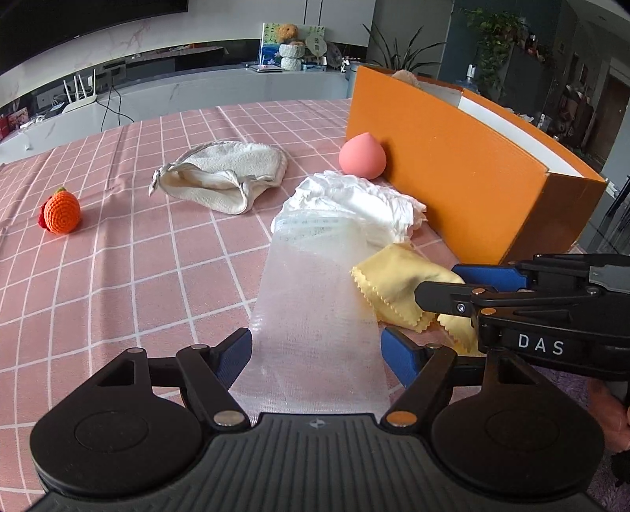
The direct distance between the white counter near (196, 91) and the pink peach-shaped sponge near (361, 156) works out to 52.7 in.
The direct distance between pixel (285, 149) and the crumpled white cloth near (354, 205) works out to 6.5 in.
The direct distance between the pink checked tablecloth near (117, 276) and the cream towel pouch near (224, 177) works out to 5.2 in.
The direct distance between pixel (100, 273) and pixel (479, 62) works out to 117.4 in.
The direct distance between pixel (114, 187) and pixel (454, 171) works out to 14.3 in.
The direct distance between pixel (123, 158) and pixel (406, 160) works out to 14.7 in.
